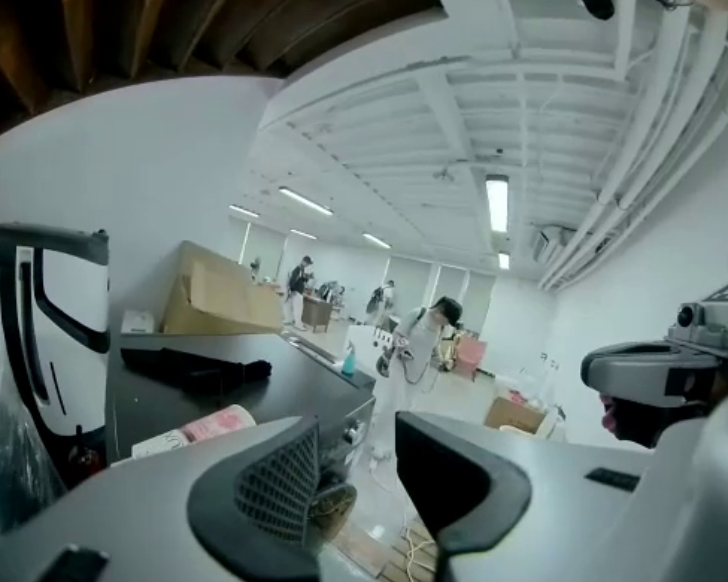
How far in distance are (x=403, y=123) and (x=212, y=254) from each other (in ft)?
6.016

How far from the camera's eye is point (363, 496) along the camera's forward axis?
1217mm

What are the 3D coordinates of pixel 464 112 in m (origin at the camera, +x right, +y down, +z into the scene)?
(0.762, -1.349, 1.398)

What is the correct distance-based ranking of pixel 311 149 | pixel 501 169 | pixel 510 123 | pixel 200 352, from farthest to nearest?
pixel 311 149, pixel 501 169, pixel 510 123, pixel 200 352

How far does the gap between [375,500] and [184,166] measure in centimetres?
250.2

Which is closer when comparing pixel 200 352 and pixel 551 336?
pixel 200 352

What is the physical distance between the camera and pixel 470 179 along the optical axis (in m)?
1.922

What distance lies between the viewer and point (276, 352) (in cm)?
69.5

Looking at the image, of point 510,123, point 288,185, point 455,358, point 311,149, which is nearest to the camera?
point 510,123

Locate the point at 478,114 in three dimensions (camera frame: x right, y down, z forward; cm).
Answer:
(85.5, -132.7, 136.7)

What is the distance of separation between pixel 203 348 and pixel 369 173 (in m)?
2.870

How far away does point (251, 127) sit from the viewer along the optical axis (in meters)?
1.292

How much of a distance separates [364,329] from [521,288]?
11.312ft

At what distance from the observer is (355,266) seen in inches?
198.51

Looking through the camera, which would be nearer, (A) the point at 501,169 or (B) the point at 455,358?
(A) the point at 501,169

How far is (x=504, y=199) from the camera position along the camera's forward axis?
1793mm

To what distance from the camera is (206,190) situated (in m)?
1.207

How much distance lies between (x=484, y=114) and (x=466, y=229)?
94.24 inches

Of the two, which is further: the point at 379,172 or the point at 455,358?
the point at 455,358

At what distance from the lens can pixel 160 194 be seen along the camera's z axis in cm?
97.4

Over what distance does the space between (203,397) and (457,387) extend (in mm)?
4181

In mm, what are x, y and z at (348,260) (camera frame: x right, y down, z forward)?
(-353, -700, 5094)

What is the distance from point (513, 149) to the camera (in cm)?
156.7
